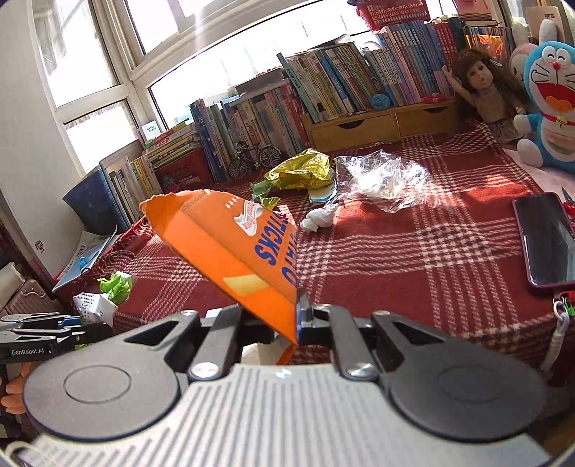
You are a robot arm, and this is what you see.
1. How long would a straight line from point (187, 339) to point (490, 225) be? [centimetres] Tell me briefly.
The distance is about 35.3 cm.
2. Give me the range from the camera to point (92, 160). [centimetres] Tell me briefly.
Somewhere near 83.4 cm.
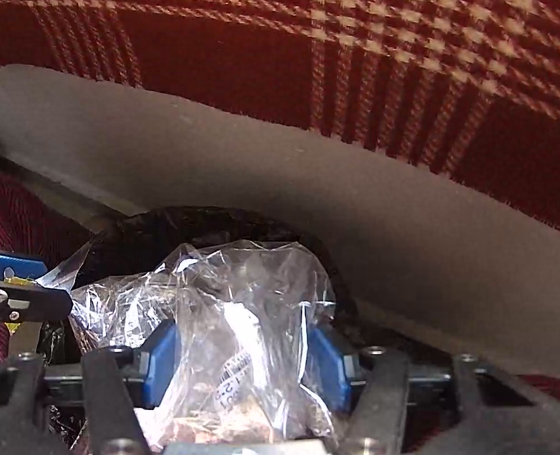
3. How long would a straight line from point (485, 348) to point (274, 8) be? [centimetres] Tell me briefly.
The distance is about 51.2 cm.
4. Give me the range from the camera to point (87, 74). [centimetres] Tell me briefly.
Somewhere near 27.5 cm.
